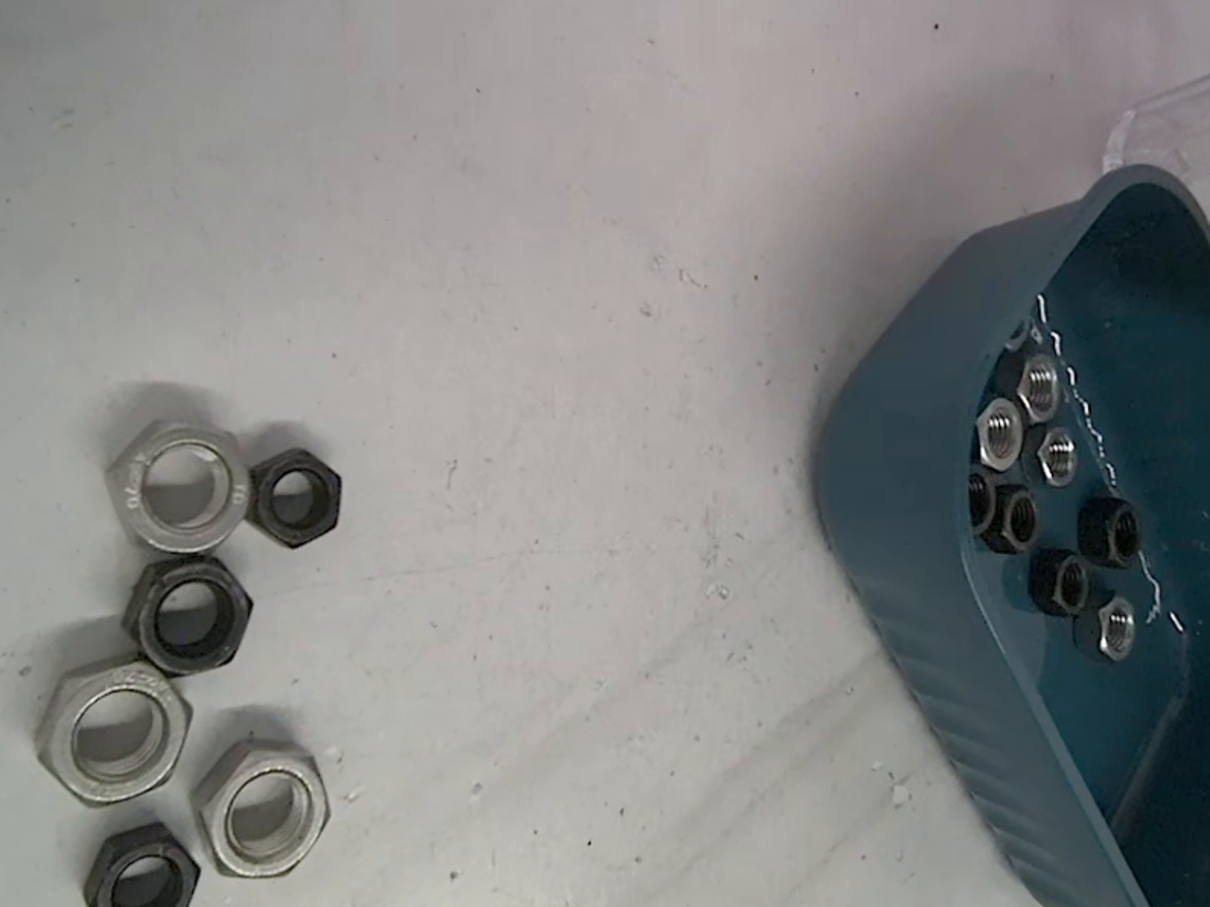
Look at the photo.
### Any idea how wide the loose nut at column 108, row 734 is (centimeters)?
approx. 2.6 centimeters

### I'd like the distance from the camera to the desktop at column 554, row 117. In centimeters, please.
approx. 26.6 centimeters

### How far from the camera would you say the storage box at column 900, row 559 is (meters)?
approx. 0.283 meters

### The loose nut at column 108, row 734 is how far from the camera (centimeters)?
approx. 20.2 centimeters

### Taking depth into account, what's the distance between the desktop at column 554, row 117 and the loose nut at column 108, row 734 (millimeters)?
approx. 167 millimeters

